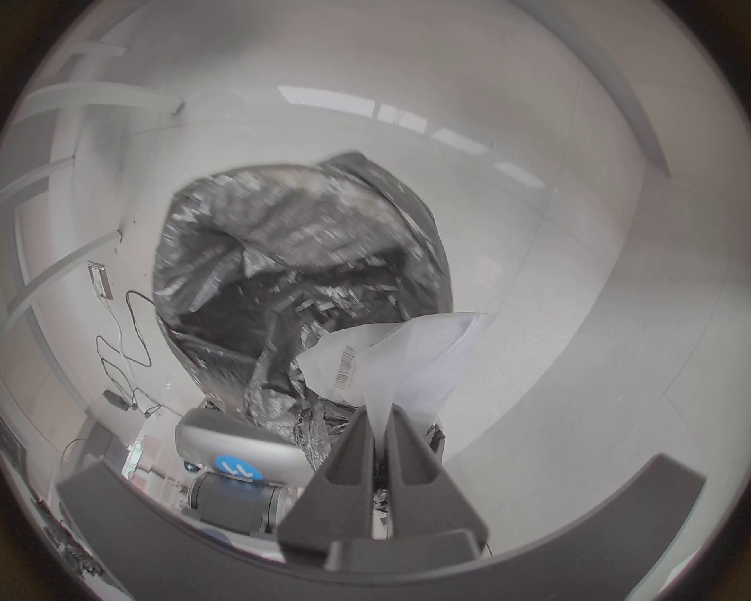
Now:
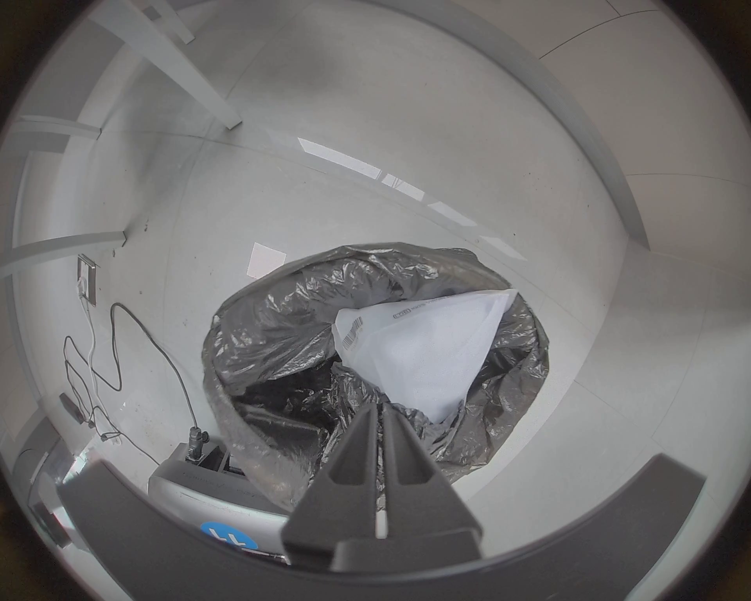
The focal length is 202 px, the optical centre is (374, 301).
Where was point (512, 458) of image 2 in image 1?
[522, 395]
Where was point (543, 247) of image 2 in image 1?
[534, 160]
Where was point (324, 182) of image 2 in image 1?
[266, 131]
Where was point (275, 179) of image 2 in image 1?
[223, 142]
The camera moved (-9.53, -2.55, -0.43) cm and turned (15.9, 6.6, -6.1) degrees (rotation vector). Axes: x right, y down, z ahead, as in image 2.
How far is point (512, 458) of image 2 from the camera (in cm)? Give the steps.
In image 1: (522, 395)
Lens distortion: too large to triangulate
Depth ≈ 64.7 cm
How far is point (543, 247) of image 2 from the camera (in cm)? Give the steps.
In image 1: (534, 160)
Lens distortion: too large to triangulate
Depth ≈ 38.0 cm
